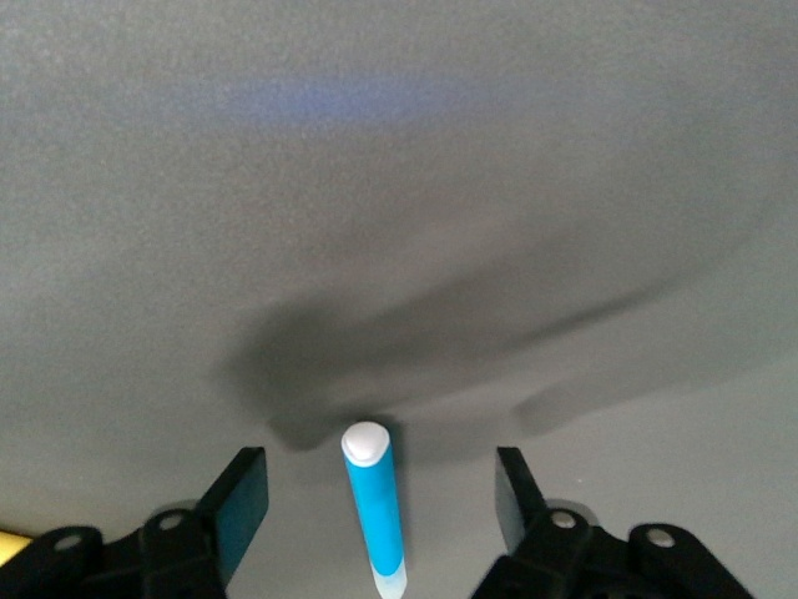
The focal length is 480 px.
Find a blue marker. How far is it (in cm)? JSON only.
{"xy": [373, 517], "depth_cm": 17.0}
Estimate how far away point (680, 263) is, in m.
0.121
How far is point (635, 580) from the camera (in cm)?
9.7
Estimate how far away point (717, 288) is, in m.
0.128
